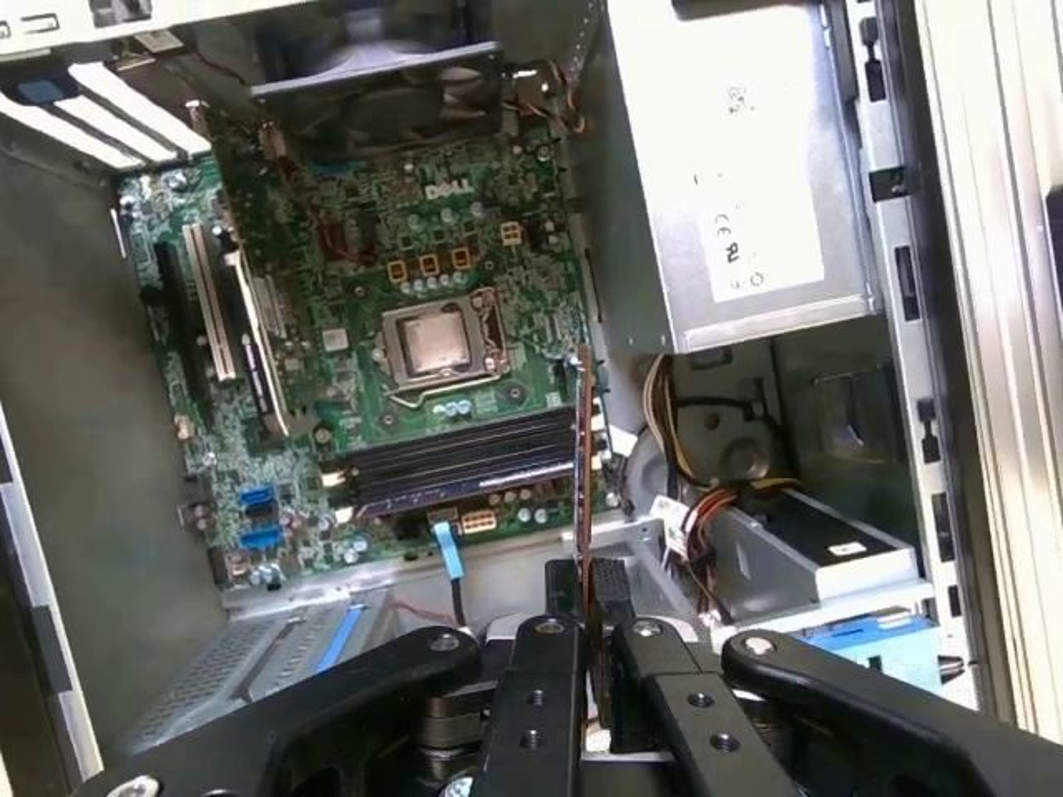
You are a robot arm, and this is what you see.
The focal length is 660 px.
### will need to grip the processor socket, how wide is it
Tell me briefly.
The physical width of the processor socket comes out to 0.048 m.

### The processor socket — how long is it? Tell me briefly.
The real-world length of the processor socket comes to approximately 0.071 m.

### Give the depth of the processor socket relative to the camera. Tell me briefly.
The depth of the processor socket is 0.375 m.

